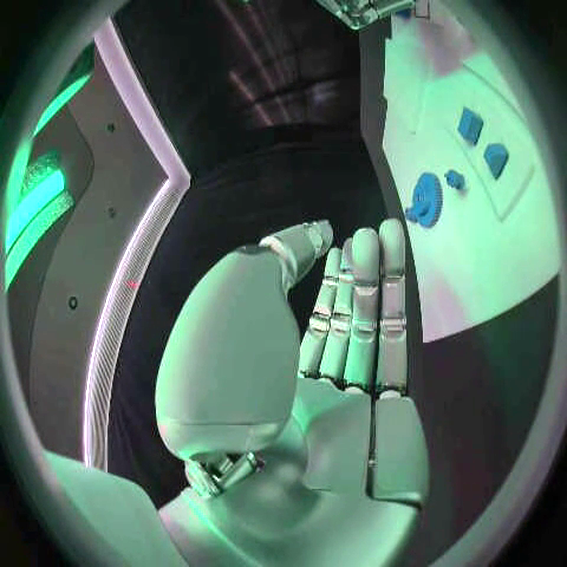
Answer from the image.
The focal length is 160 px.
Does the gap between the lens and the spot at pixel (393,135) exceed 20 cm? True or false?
True

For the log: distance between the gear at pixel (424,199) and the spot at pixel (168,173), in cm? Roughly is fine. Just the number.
199

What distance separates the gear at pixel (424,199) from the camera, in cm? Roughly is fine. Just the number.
15

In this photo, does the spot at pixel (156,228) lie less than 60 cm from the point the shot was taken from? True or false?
False

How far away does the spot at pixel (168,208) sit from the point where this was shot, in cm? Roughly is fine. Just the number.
118

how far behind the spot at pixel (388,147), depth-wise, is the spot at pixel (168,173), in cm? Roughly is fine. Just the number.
99

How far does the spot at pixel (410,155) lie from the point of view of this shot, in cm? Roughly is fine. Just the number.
19

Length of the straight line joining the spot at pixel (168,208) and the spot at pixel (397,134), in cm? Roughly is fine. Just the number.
165

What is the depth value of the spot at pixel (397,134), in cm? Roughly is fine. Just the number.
21

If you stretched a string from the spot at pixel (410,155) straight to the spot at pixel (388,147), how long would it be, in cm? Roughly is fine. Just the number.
13

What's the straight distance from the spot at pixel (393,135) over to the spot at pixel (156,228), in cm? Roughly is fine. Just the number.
159

